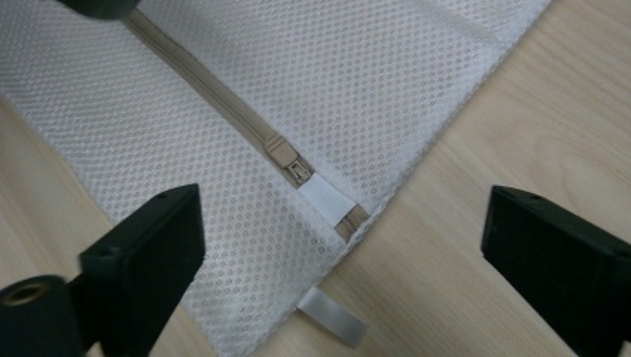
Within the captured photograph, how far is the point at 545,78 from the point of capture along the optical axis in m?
0.162

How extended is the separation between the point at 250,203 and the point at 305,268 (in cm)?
4.0

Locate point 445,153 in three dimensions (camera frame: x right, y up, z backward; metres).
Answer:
(0.063, 0.012, -0.154)

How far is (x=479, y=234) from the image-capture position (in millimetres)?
144

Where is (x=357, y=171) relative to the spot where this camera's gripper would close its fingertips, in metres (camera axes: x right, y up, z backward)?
(0.012, 0.010, -0.042)

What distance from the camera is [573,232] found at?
0.066m

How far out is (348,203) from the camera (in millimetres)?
150

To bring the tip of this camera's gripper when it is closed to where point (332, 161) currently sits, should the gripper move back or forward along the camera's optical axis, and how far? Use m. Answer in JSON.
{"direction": "forward", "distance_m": 0.044}

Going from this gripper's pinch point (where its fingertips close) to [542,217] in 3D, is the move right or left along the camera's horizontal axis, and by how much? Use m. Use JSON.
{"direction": "right", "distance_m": 0.042}

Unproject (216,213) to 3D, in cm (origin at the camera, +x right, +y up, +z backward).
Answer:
(-4.7, -1.7, -15.4)

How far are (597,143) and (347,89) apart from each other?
12.1cm

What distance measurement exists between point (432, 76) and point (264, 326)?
14.4cm

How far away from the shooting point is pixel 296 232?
149 millimetres

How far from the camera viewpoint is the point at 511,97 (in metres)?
0.160

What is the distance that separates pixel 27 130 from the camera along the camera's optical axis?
0.172 meters

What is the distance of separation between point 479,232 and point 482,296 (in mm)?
27

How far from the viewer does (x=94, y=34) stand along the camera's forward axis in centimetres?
18.5

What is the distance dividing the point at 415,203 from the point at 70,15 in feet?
0.733

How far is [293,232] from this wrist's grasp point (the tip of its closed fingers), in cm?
4.5

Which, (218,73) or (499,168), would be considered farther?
(218,73)

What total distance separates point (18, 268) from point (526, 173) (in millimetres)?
243

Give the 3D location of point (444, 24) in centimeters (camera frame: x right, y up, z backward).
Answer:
(6.8, 8.1, -17.0)

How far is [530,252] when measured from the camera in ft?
0.250

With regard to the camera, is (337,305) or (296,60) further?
(296,60)
